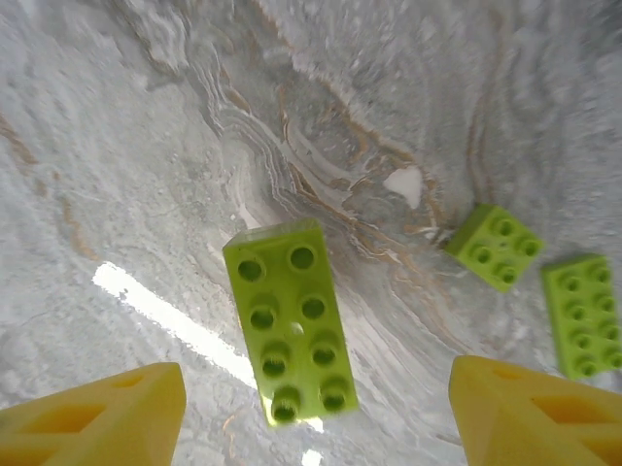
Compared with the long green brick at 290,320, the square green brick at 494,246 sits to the right in the photo.
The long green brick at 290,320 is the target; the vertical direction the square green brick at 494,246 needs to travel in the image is down.
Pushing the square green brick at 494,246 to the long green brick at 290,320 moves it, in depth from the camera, closer
